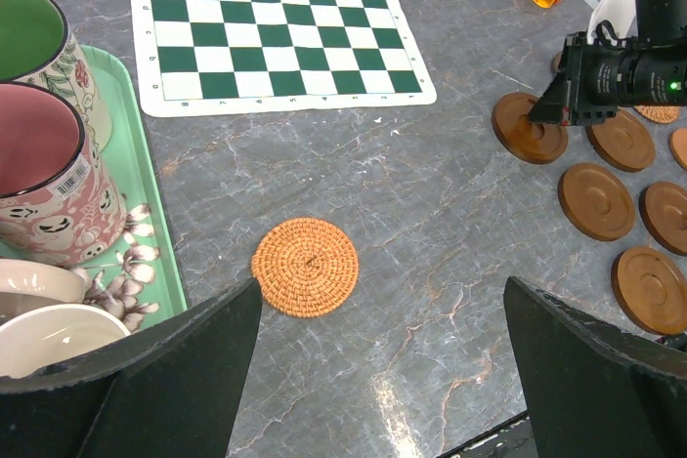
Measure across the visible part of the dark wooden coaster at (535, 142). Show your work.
Actual size ≈ 10.5 cm
Opposite edges: (500, 101), (555, 159)
Size in pixels = √((555 − 500)² + (159 − 101)²) = 80 px
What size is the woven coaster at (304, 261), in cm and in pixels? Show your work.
Actual size ≈ 9.6 cm
Opposite edges: (259, 244), (352, 290)
Size in pixels = √((352 − 259)² + (290 − 244)²) = 104 px
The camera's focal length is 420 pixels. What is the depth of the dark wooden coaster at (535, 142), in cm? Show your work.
Distance = focal length × actual size / size in pixels = 420 × 10.5 / 80 = 55.1 cm
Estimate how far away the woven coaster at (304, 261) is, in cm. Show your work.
Distance = focal length × actual size / size in pixels = 420 × 9.6 / 104 = 38.8 cm
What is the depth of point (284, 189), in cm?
42.7
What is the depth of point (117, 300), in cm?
34.0
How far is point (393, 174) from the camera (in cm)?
47.4
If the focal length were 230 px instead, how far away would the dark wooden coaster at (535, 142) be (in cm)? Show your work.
Distance = focal length × actual size / size in pixels = 230 × 10.5 / 80 = 30.2 cm
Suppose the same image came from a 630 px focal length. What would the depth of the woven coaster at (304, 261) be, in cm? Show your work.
Distance = focal length × actual size / size in pixels = 630 × 9.6 / 104 = 58.2 cm
